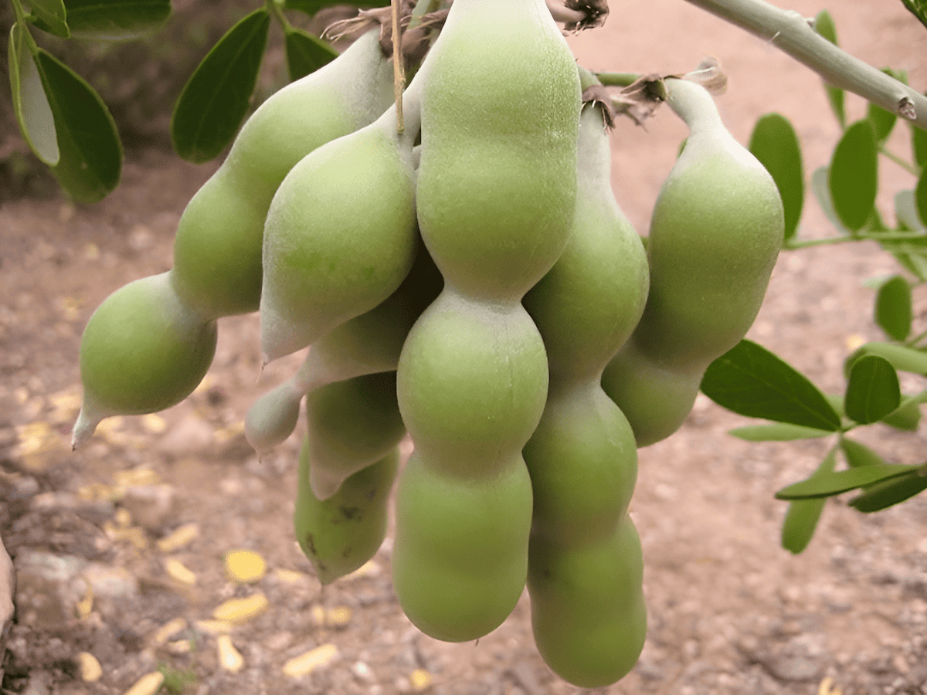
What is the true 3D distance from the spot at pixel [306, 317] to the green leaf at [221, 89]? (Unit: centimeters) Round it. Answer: About 8 centimeters.
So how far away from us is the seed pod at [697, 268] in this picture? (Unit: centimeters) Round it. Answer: About 19 centimeters.
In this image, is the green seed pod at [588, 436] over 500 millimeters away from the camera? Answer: Nope.
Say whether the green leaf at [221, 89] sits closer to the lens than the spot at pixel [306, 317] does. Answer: Nope.
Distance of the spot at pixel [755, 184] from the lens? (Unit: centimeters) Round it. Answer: About 19 centimeters.
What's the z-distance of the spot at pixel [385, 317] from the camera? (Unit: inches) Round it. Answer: About 7 inches.
